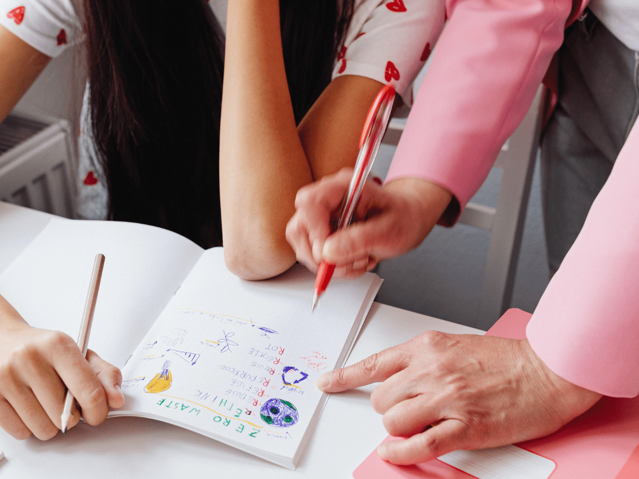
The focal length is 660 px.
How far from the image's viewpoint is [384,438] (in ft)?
1.71

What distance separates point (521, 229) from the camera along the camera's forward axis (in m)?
1.18

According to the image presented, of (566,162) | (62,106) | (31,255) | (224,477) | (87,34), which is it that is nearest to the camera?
(224,477)

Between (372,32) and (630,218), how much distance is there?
1.51 ft

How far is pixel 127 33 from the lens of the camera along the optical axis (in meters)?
0.86

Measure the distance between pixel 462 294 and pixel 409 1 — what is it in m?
1.00

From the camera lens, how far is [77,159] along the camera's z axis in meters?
1.23

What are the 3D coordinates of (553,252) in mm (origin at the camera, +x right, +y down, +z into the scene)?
(401, 24, 1161)

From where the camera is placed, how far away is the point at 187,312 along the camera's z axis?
627 millimetres

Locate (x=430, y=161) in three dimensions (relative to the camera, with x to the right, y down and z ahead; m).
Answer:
(0.12, -0.08, 0.72)

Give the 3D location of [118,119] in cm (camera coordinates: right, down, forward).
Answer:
(-28, -17, 91)

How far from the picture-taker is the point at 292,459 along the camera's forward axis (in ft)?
1.62

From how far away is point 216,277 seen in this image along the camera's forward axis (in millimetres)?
674

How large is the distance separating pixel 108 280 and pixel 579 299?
44 centimetres

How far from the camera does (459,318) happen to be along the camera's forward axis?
1.70 m

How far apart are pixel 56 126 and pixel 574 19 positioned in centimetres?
86

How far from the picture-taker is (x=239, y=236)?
672mm

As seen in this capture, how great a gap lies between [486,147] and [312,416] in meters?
0.38

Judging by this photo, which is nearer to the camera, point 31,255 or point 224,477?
point 224,477

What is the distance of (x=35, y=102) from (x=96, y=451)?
1069 mm

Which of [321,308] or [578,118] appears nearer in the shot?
[321,308]

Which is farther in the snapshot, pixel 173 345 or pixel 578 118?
pixel 578 118

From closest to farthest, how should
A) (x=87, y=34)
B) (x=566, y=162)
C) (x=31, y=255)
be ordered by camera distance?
(x=31, y=255)
(x=87, y=34)
(x=566, y=162)
